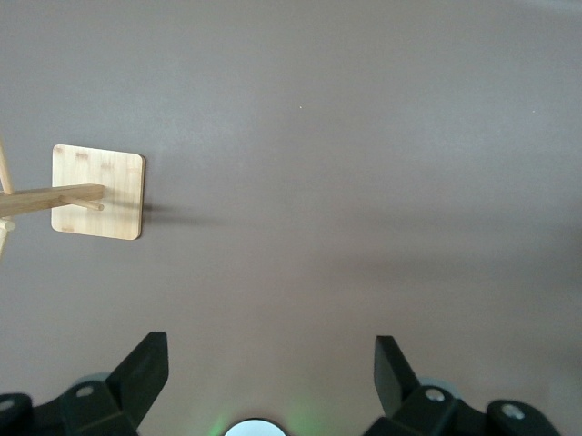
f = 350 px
Next: pixel (234, 331) or pixel (433, 408), which is closer to the camera? Format: JSON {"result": "pixel (433, 408)"}
what's the real distance pixel (517, 336) to pixel (55, 84)
[cm] Format: JSON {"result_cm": 100.9}
From the camera, how far is pixel (26, 251) in cm? Format: JSON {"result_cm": 66.4}
How much distance separates the camera from pixel (360, 299) in cm? Format: JSON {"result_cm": 69.6}
Estimate the distance from the camera to pixel (55, 84). [cm] Format: JSON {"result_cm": 62.0}
What's the 3D distance pixel (26, 251) to pixel (433, 408) in cm? Format: JSON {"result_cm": 78.6}
Tell me the distance from the viewpoint to pixel (517, 336). [cm] Format: JSON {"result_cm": 71.7}
Let me know the depth of pixel (270, 97). [cm] Format: JSON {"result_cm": 63.4}
